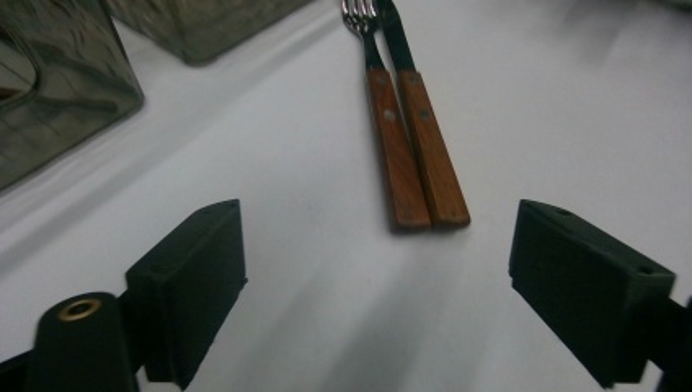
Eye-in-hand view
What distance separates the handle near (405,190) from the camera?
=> 149 millimeters
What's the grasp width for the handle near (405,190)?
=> 14 millimeters
